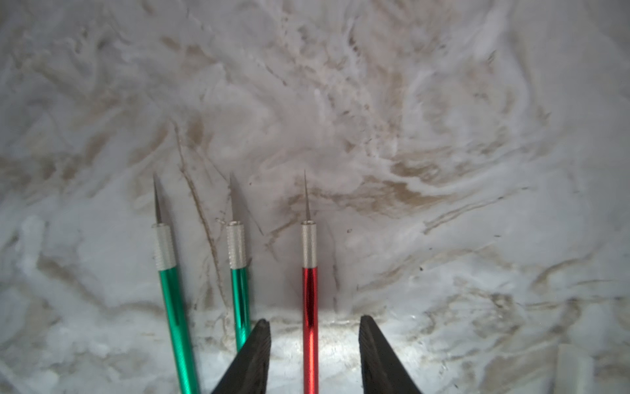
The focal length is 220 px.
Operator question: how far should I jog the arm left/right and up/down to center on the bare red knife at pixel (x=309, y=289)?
Left: 1 millimetre, up: 4 millimetres

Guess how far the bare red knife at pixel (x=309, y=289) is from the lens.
109 millimetres

